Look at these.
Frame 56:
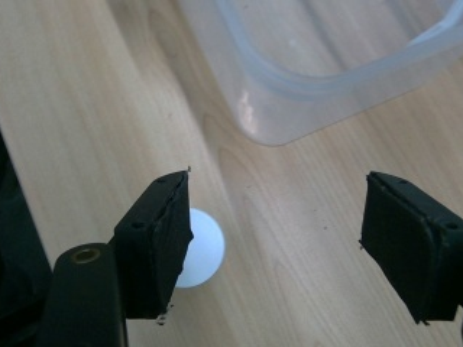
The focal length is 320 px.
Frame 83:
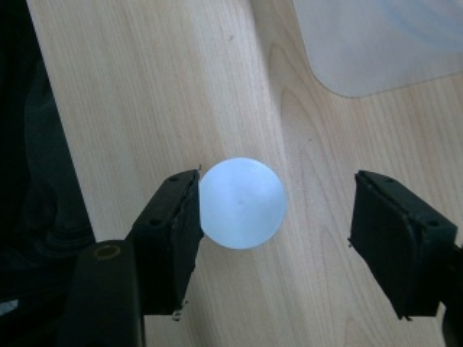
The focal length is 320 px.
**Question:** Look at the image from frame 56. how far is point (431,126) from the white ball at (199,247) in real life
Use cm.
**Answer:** roughly 20.7 cm

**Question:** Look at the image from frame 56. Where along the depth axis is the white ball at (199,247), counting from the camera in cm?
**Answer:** roughly 16.2 cm

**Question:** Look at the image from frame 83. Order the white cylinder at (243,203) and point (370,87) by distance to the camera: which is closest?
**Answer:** the white cylinder at (243,203)

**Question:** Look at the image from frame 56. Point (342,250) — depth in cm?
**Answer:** roughly 21.7 cm

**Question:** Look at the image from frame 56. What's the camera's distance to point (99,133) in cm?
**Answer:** roughly 22.7 cm

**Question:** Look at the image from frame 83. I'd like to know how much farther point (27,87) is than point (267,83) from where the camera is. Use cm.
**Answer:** roughly 6.8 cm

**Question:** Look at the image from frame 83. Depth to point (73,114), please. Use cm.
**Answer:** roughly 18.8 cm

